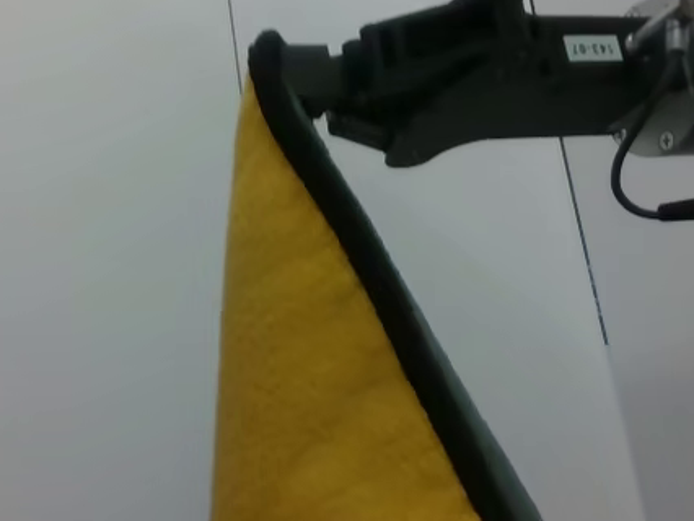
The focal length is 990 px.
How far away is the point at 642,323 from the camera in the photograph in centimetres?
87.0

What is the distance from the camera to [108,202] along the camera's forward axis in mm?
590

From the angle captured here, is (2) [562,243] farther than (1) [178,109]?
Yes

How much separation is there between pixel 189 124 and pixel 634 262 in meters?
0.430

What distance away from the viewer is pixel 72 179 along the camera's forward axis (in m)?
0.577

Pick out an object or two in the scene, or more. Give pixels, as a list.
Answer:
- towel (331, 513)

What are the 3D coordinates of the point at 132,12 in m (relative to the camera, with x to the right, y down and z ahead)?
(-0.141, -0.163, 0.650)

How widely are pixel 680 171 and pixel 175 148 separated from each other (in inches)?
18.06

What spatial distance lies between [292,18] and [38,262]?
0.313 m

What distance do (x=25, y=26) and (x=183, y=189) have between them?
13.6 centimetres

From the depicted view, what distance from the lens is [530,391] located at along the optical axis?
2.626ft

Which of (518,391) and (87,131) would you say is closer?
(87,131)

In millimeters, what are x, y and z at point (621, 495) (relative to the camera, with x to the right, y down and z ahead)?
(223, 193, 832)

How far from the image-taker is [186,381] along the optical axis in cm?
58.6

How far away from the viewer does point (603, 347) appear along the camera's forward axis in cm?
88.8

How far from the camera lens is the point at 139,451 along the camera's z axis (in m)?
0.550

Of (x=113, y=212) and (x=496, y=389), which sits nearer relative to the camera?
(x=113, y=212)

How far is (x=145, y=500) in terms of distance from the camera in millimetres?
544
